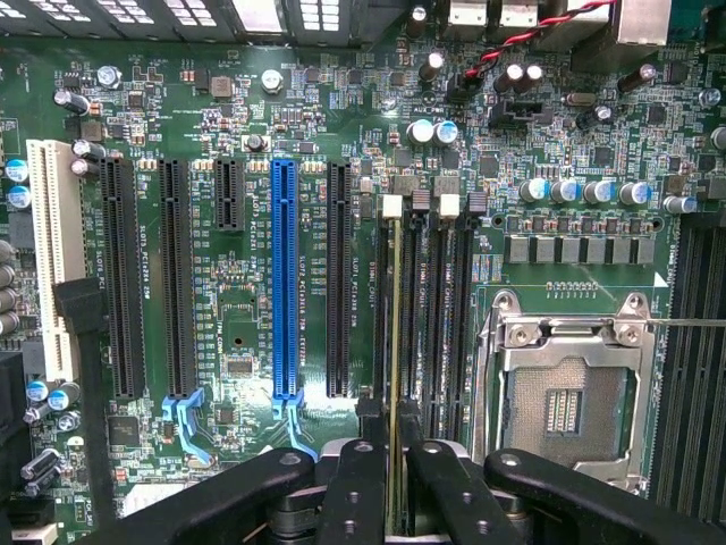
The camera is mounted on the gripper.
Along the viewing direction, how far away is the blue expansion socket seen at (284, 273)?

17.2 cm

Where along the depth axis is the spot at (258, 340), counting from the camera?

18.1 cm

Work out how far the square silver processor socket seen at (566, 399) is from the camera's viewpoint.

19.0 cm

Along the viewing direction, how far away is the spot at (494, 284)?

18.3 cm

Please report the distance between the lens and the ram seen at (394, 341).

17.4 cm

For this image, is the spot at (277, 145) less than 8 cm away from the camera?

No

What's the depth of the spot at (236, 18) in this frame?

14.6 cm

